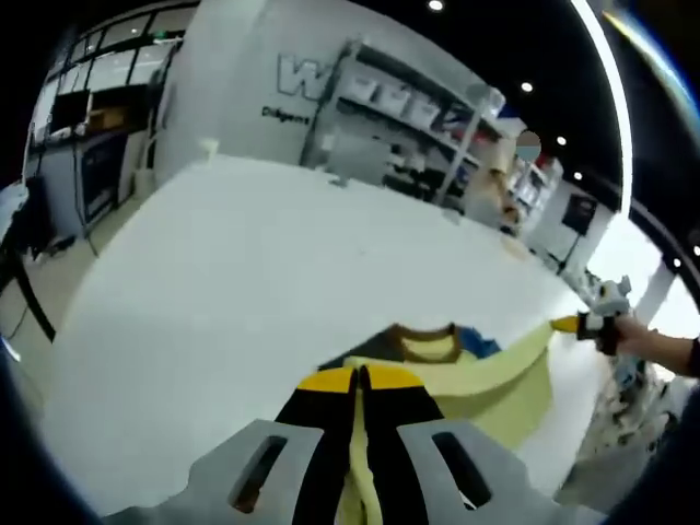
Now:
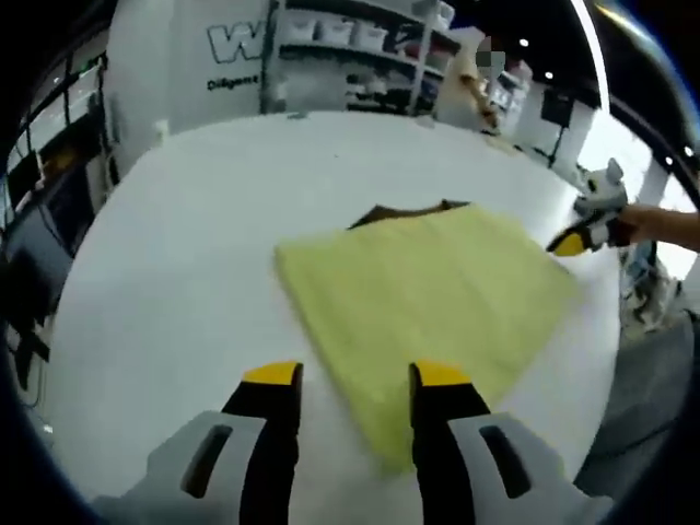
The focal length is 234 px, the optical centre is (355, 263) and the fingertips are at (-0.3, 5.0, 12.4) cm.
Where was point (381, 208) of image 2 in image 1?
[399, 326]
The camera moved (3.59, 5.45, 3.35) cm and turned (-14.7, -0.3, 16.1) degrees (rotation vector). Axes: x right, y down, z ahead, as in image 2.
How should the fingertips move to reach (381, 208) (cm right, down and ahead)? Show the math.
In image 1: (399, 326)
Lens distortion: too large to triangulate
Depth by eye ~ 27.4 cm
Right of the camera ~ 3.1 cm
Down from the camera ~ -6.6 cm
Offset = (right, down, depth) - fingertips = (3.1, -6.6, 27.4) - (-0.3, 5.0, 12.4) = (3.4, -11.6, 15.0) cm
If I closed now, would that point be between the fingertips? no
